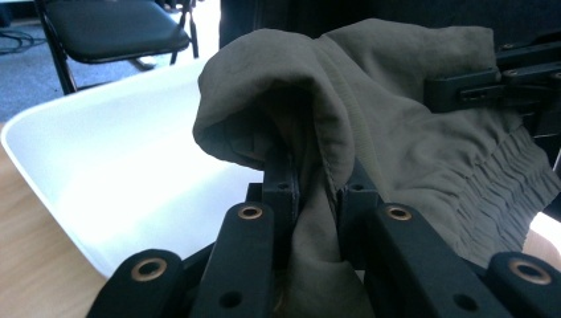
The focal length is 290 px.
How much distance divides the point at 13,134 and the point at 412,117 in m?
0.302

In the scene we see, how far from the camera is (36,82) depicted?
132.9 centimetres

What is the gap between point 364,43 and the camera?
0.617 ft

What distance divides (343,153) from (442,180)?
0.123m

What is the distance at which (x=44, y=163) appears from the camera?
25.9 cm

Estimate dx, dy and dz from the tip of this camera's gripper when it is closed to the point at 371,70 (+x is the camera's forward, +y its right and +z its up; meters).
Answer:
(0.079, 0.051, 0.067)

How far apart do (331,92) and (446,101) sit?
0.144m

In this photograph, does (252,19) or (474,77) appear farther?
(252,19)

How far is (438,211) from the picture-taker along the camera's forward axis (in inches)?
6.50

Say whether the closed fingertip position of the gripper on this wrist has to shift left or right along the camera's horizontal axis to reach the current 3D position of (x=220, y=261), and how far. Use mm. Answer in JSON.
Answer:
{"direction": "left", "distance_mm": 22}

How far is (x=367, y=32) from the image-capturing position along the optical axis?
18.9 cm

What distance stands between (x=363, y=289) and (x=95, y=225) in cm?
28.4

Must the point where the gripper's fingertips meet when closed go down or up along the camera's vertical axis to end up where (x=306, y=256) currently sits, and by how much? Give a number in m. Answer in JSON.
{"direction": "down", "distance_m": 0.018}

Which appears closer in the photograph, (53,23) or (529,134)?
(529,134)

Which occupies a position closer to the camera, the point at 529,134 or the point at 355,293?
the point at 355,293

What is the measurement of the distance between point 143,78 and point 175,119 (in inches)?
2.74

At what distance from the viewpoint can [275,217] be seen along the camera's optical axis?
3.18 inches

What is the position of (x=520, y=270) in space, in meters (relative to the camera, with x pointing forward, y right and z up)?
(0.058, 0.049, -0.023)

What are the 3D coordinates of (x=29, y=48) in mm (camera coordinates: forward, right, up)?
(1509, -1327, 586)

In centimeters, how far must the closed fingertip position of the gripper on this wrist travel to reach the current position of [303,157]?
1.9

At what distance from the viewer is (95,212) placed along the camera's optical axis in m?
0.284

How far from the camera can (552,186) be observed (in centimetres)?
18.9

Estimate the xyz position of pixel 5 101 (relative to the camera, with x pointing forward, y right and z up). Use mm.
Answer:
(1209, -1164, 245)

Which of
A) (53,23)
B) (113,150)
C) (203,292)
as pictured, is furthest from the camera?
(53,23)

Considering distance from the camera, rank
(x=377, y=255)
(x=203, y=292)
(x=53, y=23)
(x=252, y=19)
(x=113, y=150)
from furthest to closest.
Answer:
1. (x=252, y=19)
2. (x=53, y=23)
3. (x=113, y=150)
4. (x=377, y=255)
5. (x=203, y=292)

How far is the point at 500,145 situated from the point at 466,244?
74 mm

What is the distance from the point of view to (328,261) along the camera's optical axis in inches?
3.04
